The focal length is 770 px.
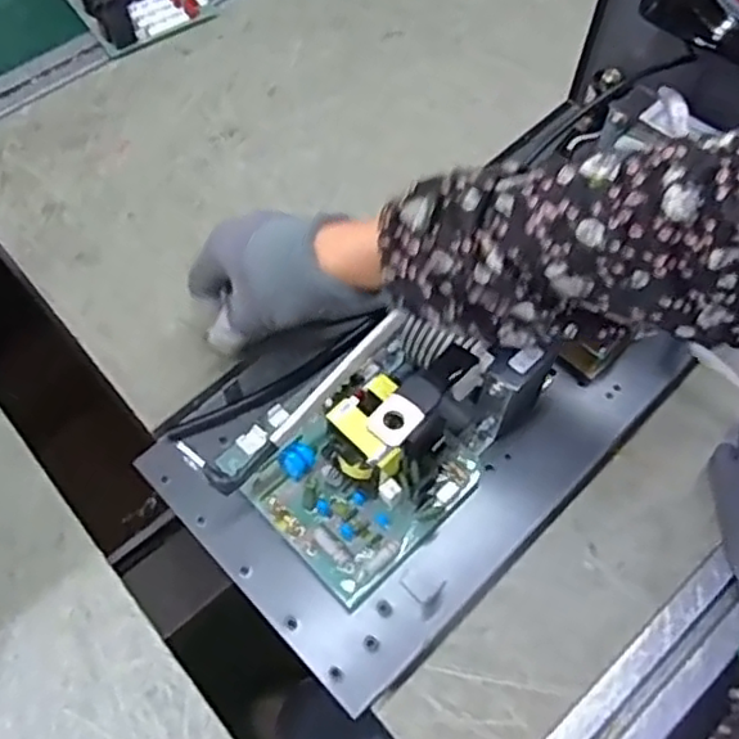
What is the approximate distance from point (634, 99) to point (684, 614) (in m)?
0.341

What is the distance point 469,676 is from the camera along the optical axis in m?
0.428

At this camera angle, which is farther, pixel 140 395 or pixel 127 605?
pixel 140 395

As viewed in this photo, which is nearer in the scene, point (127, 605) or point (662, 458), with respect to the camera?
point (127, 605)

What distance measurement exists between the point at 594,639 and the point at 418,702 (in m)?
0.103

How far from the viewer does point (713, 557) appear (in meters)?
0.464

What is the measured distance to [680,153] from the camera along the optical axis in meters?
0.342

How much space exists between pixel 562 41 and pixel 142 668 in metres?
0.604

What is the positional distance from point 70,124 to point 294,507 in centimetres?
38.9

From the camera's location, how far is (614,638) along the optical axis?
0.439 metres

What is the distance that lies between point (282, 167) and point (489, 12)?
0.872 ft

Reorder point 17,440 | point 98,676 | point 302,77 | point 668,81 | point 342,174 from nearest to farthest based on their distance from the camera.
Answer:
point 98,676
point 17,440
point 668,81
point 342,174
point 302,77

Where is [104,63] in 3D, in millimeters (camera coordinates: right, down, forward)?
(-234, -270, 648)

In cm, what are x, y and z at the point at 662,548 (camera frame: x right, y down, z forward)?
(16.9, 10.3, 46.6)

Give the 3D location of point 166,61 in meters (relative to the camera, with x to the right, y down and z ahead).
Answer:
(-0.179, -0.272, 0.650)

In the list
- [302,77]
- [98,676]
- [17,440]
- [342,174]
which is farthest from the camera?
[302,77]

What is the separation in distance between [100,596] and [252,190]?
12.39 inches

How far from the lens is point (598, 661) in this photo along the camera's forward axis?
434mm

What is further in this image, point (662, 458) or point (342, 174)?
point (342, 174)

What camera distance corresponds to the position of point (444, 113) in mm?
627

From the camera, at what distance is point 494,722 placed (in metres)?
0.416

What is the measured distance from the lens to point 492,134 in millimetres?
612

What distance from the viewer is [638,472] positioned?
0.495 metres
